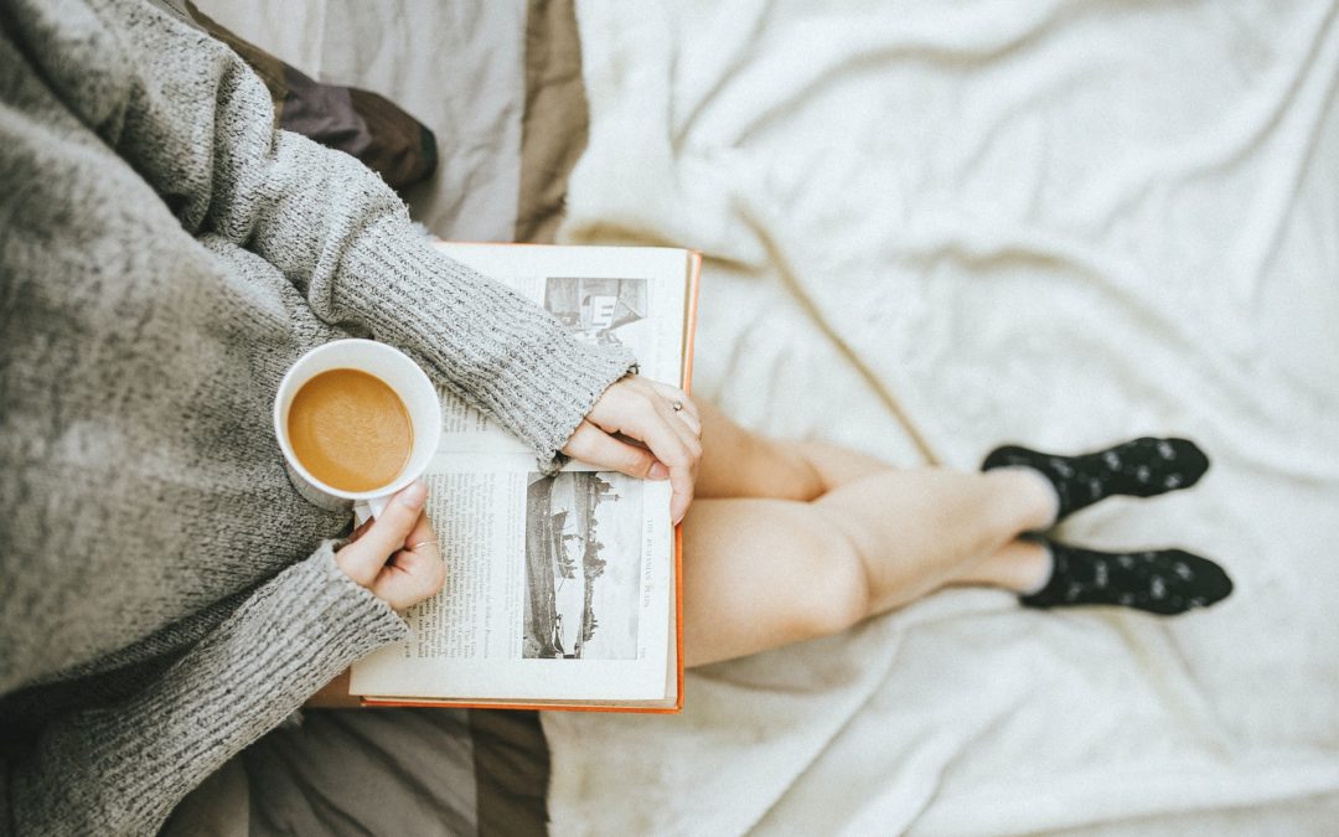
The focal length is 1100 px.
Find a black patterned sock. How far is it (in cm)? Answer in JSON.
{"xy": [1110, 469], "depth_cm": 92.2}
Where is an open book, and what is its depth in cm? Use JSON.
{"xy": [558, 533], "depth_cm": 67.4}
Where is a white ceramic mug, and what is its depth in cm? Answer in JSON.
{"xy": [394, 380], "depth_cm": 61.5}
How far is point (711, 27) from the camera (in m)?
0.941
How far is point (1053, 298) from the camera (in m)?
0.963
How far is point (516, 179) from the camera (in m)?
0.892
